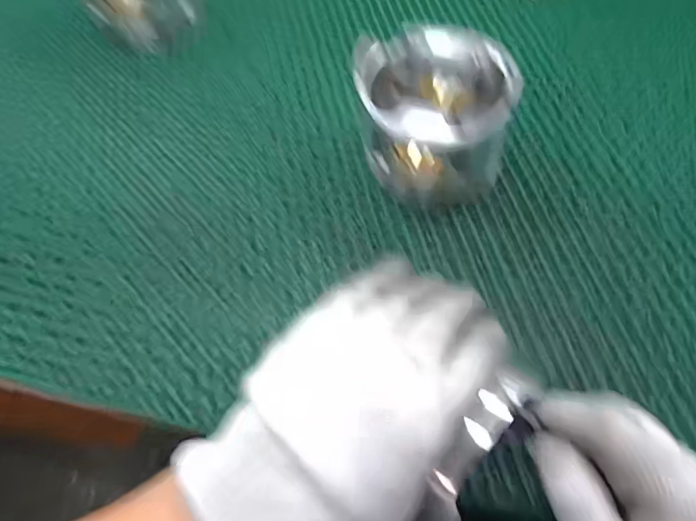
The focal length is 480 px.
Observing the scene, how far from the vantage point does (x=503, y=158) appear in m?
0.394

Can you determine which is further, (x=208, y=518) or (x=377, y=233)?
(x=377, y=233)

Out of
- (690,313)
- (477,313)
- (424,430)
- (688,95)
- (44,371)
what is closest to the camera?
(424,430)

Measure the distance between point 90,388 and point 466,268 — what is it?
0.900 ft

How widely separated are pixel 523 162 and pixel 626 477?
266 millimetres

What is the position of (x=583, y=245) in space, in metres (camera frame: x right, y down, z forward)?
(0.185, -0.012, 0.358)

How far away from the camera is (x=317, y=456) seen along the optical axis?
189mm

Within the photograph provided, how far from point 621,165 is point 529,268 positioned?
0.131 m

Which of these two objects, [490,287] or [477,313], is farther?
[490,287]

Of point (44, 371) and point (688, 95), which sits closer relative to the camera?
point (44, 371)

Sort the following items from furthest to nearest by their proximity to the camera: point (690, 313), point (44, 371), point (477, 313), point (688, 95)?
point (688, 95) > point (44, 371) > point (690, 313) > point (477, 313)

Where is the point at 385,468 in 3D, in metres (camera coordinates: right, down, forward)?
(0.016, 0.077, 0.190)

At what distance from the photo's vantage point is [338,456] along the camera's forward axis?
18.9cm

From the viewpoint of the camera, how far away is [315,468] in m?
0.189

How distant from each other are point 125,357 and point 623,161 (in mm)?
419

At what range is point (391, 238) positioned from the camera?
14.94 inches

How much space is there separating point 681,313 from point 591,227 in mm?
87

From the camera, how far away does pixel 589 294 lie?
34.4cm

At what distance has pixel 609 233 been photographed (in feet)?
1.178

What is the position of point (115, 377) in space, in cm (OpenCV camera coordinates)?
(-15.6, 7.7, 36.2)

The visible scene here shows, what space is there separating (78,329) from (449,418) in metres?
0.300

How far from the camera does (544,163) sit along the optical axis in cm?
39.2

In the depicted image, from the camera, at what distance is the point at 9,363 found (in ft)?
1.234
